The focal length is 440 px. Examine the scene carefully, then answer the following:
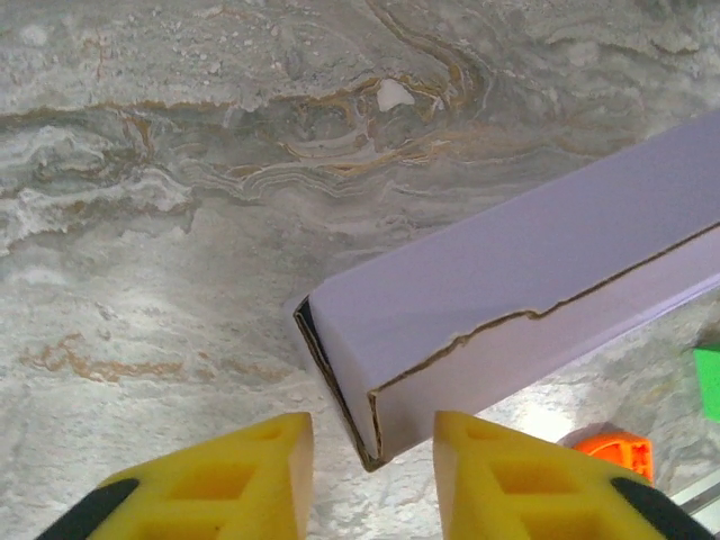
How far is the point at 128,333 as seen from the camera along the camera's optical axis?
215 millimetres

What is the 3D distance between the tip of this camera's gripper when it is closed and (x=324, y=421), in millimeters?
150

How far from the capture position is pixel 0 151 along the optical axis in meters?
0.20

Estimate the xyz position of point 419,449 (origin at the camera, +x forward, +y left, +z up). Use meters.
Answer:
(0.246, -0.030, -0.100)

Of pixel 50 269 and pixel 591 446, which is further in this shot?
pixel 591 446

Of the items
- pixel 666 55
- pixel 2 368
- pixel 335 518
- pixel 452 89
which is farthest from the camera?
pixel 666 55

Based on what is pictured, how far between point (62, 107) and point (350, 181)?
14.5cm

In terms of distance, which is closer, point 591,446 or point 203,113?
point 203,113

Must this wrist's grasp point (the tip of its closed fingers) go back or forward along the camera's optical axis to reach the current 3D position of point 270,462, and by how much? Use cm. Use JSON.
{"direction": "back", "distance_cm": 2.5}

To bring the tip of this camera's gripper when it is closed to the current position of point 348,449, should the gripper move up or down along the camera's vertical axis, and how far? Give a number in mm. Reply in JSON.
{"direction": "down", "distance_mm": 61}

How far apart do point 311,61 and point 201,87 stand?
60 mm

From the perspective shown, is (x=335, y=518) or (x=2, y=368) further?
(x=335, y=518)

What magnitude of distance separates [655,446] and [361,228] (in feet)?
0.78

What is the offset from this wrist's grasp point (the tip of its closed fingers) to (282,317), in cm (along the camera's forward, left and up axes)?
(13.9, 4.5, 1.0)

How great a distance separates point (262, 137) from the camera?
0.23 m

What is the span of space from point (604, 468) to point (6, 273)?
0.25 metres

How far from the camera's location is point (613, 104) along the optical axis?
0.28 metres

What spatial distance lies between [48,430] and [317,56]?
0.23 meters

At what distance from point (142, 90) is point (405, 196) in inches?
5.77

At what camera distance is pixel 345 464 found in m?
0.24

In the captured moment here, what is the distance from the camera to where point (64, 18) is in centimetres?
21.3

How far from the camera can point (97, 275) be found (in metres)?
0.21

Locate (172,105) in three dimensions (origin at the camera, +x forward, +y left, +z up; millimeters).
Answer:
(223, 98, 84)

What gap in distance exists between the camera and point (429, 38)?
256 millimetres

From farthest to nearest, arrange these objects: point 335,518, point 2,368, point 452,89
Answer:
point 452,89 → point 335,518 → point 2,368

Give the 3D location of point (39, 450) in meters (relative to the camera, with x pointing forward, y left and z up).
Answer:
(0.205, 0.153, -0.084)

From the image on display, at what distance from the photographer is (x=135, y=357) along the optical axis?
21.5 centimetres
